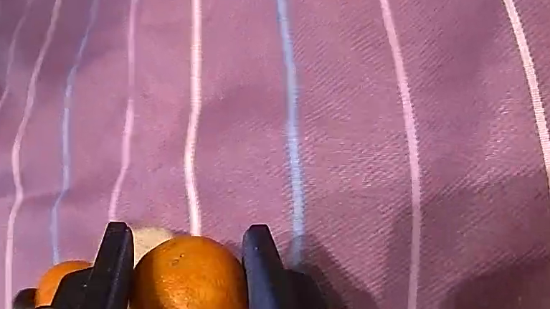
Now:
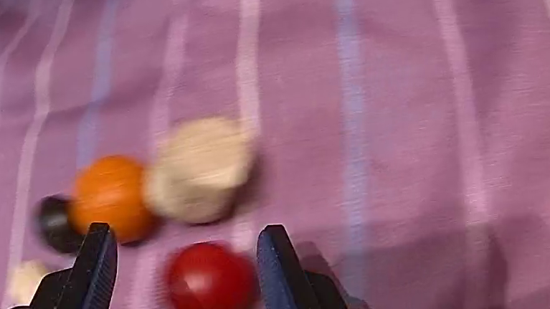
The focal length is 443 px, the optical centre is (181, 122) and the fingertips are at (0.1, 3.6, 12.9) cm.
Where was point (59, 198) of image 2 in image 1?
[36, 291]
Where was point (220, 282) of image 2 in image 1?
out of view
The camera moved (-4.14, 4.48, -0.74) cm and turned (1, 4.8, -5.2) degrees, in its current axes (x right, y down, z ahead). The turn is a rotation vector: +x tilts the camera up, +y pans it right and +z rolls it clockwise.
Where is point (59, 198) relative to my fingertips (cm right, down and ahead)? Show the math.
Same point in image 1: (36, 291)
Lens distortion: too large to triangulate
Depth by eye ≈ 19.3 cm
Right of the camera ≈ -5.5 cm
Down from the camera ≈ 3.5 cm
From the fingertips = (right, down, depth) - fingertips = (-5.5, 3.5, 19.3) - (0.1, 3.6, 12.9) = (-5.6, -0.1, 6.4) cm
If I closed now, would that point be between the fingertips? no
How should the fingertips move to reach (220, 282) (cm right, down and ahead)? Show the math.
Same point in image 1: out of view, so can't triangulate
Depth by eye ≈ 13.6 cm
Right of the camera ≈ 1.3 cm
Down from the camera ≈ 5.2 cm
From the fingertips = (right, down, depth) - fingertips = (1.3, 5.2, 13.6) - (0.1, 3.6, 12.9) = (1.2, 1.6, 0.7) cm
If I closed now, would that point be between the fingertips? maybe
